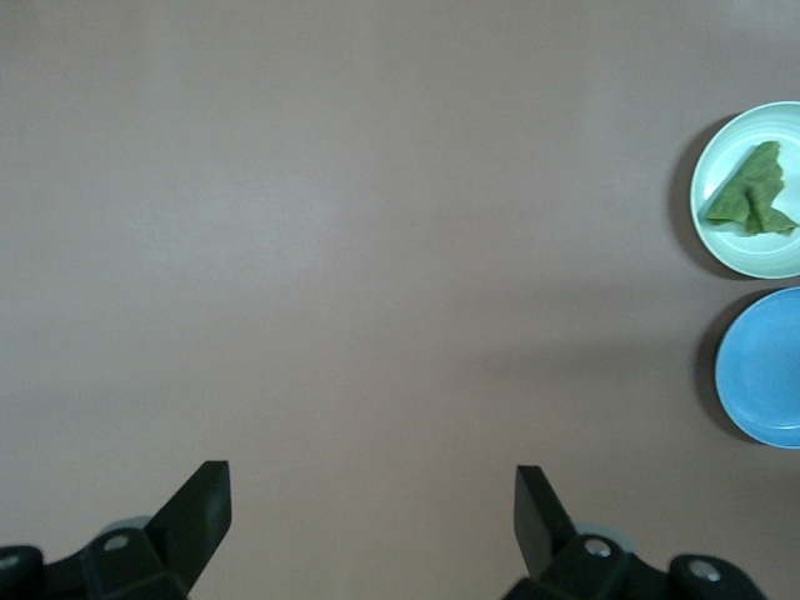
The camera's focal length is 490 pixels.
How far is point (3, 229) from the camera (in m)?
0.60
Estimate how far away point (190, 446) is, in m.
0.62
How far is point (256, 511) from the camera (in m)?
0.62
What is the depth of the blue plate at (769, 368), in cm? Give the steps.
Physical size ≈ 17.0 cm
Opposite edges: (757, 300), (757, 440)
Size in pixels = 440 - 300 = 140 px
Distance = focal length · physical size / size in pixels = 490 · 17.0 / 140 = 59.5 cm
